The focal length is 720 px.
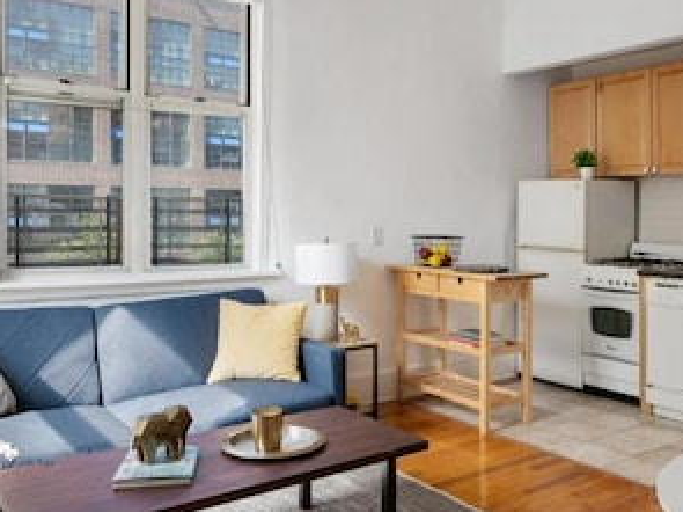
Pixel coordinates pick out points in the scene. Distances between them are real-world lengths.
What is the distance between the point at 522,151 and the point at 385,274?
1.58 meters

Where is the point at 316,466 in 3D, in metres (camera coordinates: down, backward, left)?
(0.68, -2.31, 0.07)

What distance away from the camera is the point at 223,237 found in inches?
168

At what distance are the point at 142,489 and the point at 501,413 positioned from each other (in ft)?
8.86

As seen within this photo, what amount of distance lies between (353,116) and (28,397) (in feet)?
8.03

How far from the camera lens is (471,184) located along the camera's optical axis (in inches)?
201

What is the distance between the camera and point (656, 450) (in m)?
3.57

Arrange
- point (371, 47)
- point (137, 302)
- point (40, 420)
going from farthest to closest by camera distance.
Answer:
point (371, 47) → point (137, 302) → point (40, 420)

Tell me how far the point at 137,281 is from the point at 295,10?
1829mm

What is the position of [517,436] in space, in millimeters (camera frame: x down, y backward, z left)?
(994, -3854, -977)

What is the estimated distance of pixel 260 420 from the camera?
2.39m

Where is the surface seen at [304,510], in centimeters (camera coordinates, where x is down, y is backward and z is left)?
(103, -291, 14)

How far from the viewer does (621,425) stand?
4.02m

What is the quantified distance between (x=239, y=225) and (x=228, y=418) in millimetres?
1548

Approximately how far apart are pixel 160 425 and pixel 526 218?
3544 millimetres

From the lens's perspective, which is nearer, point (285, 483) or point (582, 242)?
point (285, 483)

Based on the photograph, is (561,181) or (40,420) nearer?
(40,420)

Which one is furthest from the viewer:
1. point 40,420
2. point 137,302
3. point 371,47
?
point 371,47

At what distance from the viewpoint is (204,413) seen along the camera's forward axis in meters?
3.05

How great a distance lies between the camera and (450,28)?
4.96 meters

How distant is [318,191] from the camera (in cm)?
441

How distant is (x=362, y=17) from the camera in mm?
4565

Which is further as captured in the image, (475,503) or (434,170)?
(434,170)
